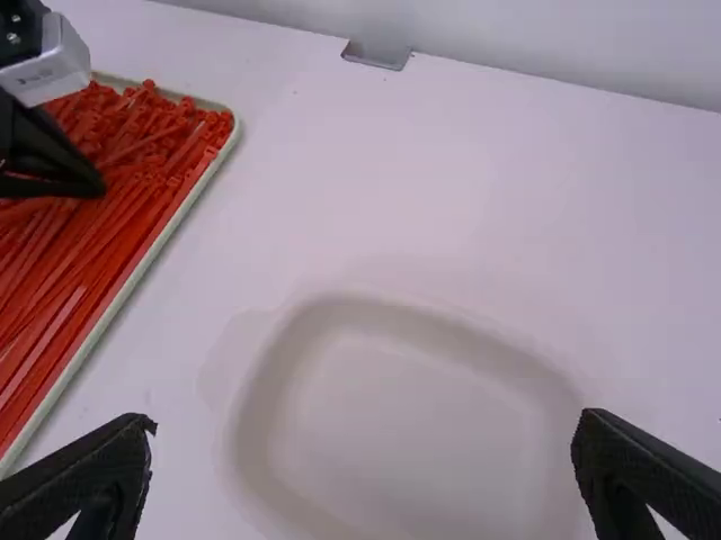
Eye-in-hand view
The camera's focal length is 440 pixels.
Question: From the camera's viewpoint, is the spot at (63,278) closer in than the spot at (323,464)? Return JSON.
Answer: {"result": false}

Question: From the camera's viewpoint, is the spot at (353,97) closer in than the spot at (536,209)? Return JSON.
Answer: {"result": false}

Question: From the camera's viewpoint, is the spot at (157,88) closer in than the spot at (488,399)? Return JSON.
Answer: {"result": false}

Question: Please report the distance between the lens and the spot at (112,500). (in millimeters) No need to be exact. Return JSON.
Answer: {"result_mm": 82}

